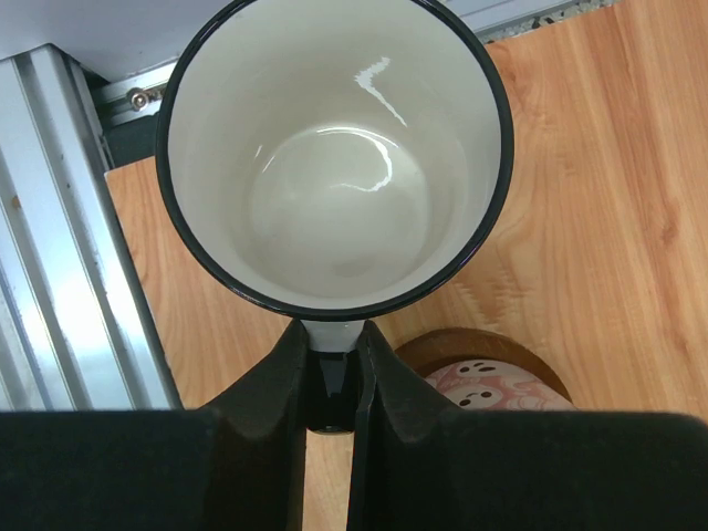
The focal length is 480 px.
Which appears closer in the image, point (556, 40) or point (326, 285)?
point (326, 285)

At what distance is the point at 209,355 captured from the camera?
0.237 m

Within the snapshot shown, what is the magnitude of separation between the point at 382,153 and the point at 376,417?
0.286ft

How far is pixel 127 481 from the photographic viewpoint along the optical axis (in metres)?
0.031

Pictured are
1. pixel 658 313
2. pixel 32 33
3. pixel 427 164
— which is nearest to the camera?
pixel 427 164

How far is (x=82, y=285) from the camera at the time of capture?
0.771 ft

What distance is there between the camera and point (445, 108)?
0.125 meters

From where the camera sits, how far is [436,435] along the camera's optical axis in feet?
0.133

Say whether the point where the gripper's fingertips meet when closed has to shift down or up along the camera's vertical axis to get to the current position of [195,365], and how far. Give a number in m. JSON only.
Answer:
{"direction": "down", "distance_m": 0.030}

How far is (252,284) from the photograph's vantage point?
0.116 metres

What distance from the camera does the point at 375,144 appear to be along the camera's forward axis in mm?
143

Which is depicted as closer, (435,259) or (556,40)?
(435,259)

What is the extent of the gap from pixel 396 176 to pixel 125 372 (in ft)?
0.589

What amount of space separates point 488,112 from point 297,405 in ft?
0.263

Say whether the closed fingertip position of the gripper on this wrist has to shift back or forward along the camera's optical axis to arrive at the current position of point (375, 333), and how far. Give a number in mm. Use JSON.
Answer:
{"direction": "back", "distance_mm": 21}

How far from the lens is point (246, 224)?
13.9 centimetres

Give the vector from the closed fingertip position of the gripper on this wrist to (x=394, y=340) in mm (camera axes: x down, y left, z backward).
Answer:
(17, -24, -88)

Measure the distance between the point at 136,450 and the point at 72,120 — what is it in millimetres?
250

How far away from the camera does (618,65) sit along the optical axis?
230 millimetres

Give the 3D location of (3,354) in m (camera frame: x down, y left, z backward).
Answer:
(0.045, 0.178, -0.235)

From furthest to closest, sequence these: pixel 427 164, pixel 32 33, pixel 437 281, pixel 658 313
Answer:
pixel 658 313 → pixel 32 33 → pixel 427 164 → pixel 437 281

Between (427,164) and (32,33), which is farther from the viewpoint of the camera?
(32,33)

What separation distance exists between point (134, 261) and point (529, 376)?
0.624 feet

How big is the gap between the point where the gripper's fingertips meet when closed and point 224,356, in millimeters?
110

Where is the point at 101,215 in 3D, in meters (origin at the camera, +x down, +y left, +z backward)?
(-0.025, 0.126, -0.233)

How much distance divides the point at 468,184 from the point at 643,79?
0.554ft

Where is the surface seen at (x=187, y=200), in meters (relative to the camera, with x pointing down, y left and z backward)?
(-0.016, 0.042, -0.119)
